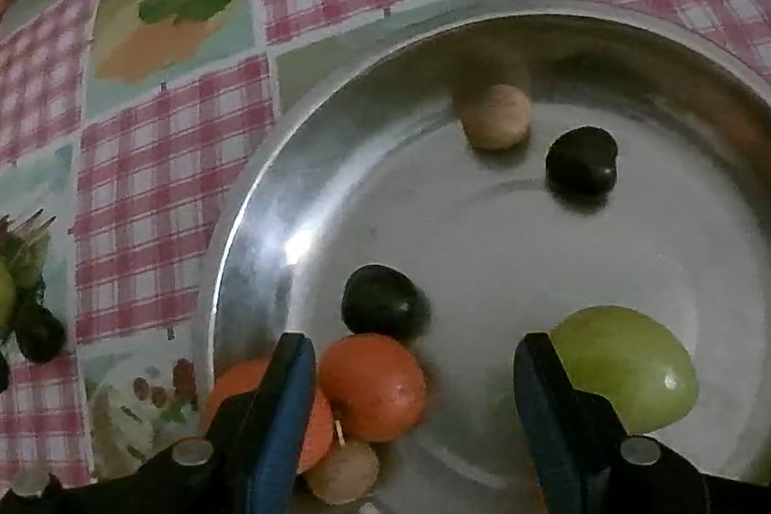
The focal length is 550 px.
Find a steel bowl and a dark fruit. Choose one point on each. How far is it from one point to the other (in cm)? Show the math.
Steel bowl: at (730, 231), depth ≈ 17.6 cm
Dark fruit: at (585, 154), depth ≈ 18.5 cm
Offset across the image ≈ 6.2 cm
Depth offset = 18.5 - 17.6 = 0.9 cm
Distance = √(offset across the image² + depth offset²) = √(6.2² + 0.9²) = 6.3 cm
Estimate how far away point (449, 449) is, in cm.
17.7
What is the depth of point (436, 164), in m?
0.212
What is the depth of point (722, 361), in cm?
16.4
